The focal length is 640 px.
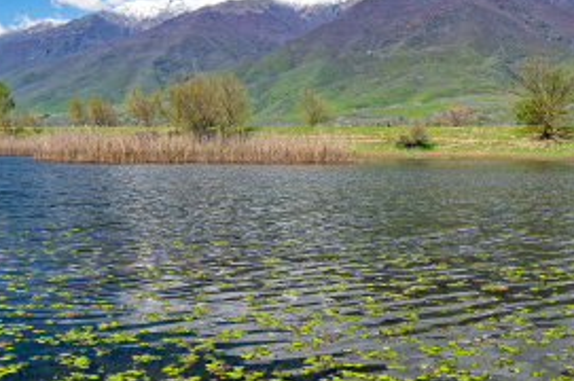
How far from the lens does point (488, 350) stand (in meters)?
14.4

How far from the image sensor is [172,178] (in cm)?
6213

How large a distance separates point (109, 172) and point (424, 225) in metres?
44.2

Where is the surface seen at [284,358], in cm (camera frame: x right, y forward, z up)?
(-4, 1378, -373)

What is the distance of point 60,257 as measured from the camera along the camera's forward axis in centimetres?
2513

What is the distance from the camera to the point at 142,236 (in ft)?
98.8

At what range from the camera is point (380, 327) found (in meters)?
16.2

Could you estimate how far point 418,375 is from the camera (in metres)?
12.8

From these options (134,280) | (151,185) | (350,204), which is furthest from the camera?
(151,185)

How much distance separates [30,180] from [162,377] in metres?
51.6

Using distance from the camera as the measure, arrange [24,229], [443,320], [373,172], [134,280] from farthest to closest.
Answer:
[373,172] → [24,229] → [134,280] → [443,320]

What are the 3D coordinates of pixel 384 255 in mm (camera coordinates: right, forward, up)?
(4054, 26153, -2727)

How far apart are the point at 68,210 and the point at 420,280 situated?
2522 cm

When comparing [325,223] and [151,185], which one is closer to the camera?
[325,223]

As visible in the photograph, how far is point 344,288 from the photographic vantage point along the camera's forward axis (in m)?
20.3

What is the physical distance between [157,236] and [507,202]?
26040 mm

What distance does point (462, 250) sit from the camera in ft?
88.4

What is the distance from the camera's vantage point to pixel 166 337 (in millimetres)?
15252

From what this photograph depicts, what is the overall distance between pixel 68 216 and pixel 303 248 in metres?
16.0

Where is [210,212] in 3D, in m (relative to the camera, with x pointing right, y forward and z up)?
(-4.55, 38.69, -1.45)

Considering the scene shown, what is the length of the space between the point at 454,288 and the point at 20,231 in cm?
2136

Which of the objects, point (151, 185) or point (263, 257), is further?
point (151, 185)

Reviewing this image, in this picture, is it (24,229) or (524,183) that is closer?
(24,229)
